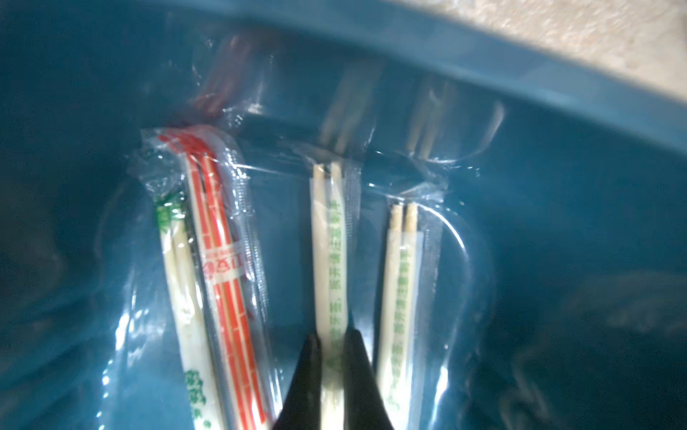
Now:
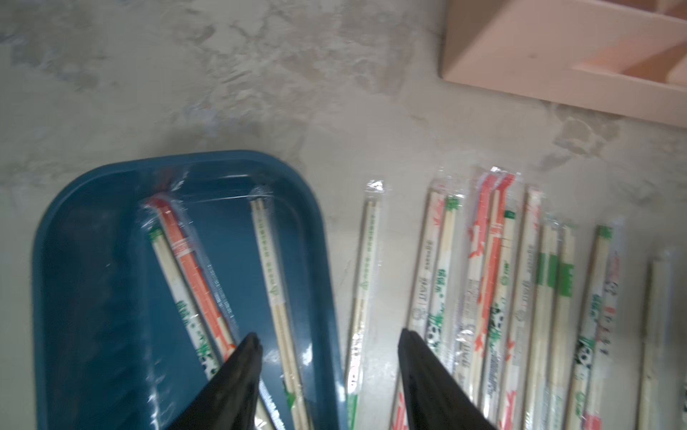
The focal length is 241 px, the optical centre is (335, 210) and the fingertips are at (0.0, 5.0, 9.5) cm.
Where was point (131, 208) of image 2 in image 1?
[122, 139]
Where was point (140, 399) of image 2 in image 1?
out of view
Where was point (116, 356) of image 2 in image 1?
out of view
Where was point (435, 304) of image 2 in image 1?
out of view
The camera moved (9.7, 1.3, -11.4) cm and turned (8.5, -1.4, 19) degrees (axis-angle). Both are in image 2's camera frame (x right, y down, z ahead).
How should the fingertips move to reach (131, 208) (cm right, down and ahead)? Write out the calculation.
In image 1: (122, 139)
Lens distortion: small
With the camera's turn undone = (122, 139) rotated by (-8.5, 1.4, -19) degrees = (129, 246)
Disparity in y = 246 - 208 = 38 px
Pixels from centre = 246 - 210 = 36 px
Depth = (focal length * move down - pixels from centre * move ahead) / disparity = (241 * 1.3 - 36 * (-11.4)) / 38 = (313.3 - (-410.4)) / 38 = 723.7 / 38 = 19.0 cm
Right of the camera = (x - centre x) * depth / focal length = (131 - 335) * 19.0 / 241 = -16.1 cm
Down from the camera = (y - centre y) * depth / focal length = (208 - 210) * 19.0 / 241 = -0.2 cm
Offset = (right, down, depth) - fingertips = (-16.1, -0.2, 19.0) - (0.0, 5.0, 9.5) = (-16.1, -5.2, 9.5) cm
Would closing now pinch that exact spot? no
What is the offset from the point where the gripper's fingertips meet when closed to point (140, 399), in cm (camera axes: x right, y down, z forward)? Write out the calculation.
In image 1: out of view, so can't triangulate
Depth by eye ≈ 18.2 cm
Right of the camera ≈ -14.8 cm
Down from the camera ≈ 13.4 cm
Offset = (right, down, depth) - fingertips = (-14.8, 13.4, 18.2) - (0.0, 5.0, 9.5) = (-14.8, 8.4, 8.7) cm
Would closing now pinch that exact spot? no
